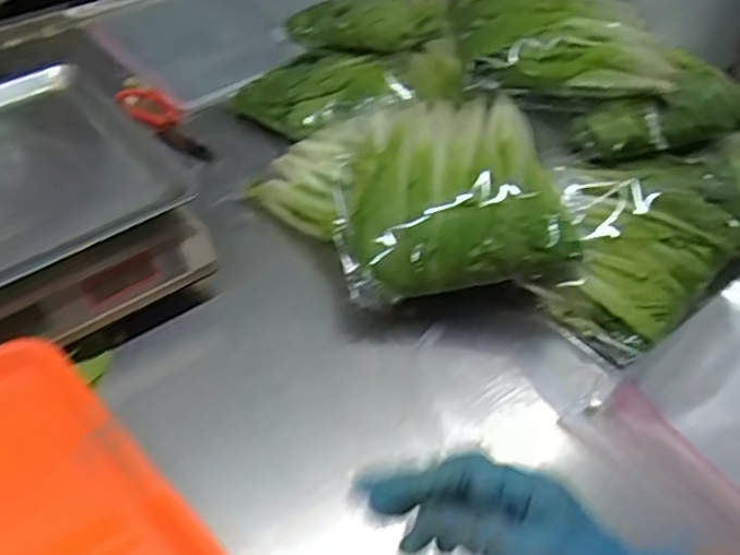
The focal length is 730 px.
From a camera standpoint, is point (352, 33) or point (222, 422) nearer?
point (222, 422)

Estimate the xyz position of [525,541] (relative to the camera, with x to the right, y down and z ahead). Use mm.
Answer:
(76, 129, 354)

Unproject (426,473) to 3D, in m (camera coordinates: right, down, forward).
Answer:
(0.029, 0.101, 0.372)

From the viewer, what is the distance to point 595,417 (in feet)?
1.943

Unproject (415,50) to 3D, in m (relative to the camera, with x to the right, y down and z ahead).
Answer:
(0.053, -0.260, 0.831)

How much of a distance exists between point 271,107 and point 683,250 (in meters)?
0.462

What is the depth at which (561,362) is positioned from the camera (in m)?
0.657

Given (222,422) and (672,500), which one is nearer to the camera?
(672,500)

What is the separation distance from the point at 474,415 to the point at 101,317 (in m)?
0.317

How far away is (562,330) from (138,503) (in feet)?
1.316

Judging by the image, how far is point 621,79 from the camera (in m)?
0.732

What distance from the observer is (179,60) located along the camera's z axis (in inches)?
36.44

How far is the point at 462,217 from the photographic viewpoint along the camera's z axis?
0.616m

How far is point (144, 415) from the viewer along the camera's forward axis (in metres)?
0.617

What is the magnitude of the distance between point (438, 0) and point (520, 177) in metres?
0.303

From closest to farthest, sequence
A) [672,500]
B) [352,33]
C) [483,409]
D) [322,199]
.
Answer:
[672,500] → [483,409] → [322,199] → [352,33]

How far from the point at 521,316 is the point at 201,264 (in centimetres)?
29.3

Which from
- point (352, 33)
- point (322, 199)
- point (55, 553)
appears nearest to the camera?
point (55, 553)

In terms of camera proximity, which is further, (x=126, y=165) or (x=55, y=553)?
(x=126, y=165)

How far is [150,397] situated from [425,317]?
25.4cm

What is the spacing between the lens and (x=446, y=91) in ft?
2.459

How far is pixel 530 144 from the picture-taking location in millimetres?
681

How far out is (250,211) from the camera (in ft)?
2.464
